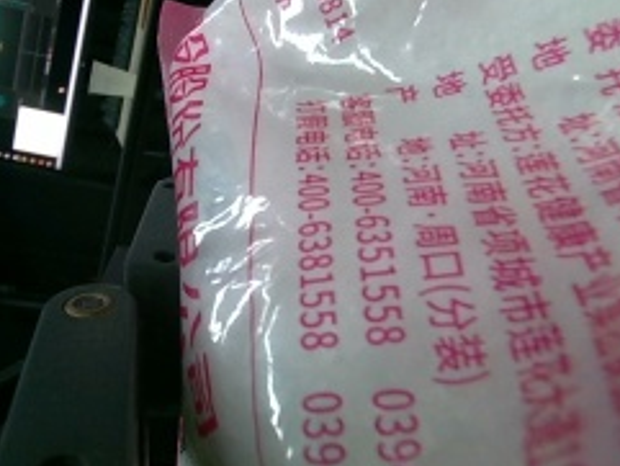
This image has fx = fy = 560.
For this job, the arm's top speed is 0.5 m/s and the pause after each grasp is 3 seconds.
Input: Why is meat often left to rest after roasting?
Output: Resting helps the meat hold on to its juices when it is cut.
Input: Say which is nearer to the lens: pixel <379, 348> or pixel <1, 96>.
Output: pixel <379, 348>
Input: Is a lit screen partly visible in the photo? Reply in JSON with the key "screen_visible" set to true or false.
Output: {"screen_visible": true}
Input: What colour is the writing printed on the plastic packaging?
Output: Pinkish red
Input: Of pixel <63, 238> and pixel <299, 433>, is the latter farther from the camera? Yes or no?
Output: no
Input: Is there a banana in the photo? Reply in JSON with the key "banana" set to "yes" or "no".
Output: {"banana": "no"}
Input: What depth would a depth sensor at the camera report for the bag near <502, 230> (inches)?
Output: around 3.2 in
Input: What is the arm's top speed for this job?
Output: 0.5 m/s
